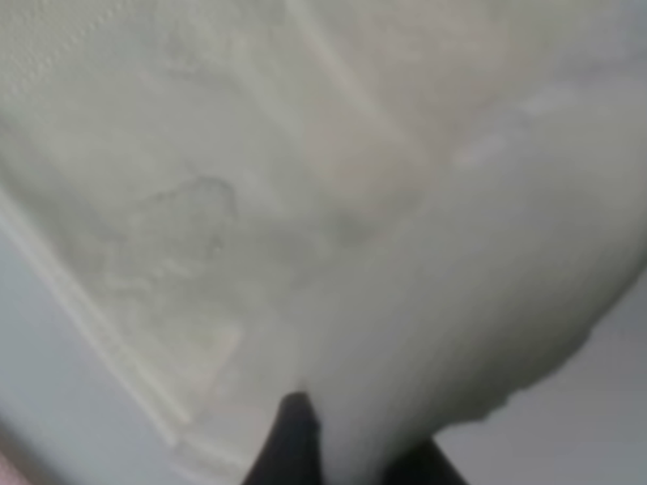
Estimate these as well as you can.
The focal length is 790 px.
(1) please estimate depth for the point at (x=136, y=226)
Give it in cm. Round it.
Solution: 21 cm
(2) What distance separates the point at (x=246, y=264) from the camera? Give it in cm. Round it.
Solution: 21 cm
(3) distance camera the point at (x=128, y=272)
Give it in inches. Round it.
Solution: 8 in
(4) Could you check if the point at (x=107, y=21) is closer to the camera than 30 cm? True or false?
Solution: true
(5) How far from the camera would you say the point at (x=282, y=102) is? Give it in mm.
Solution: 215 mm
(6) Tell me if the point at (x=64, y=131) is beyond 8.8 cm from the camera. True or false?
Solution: true
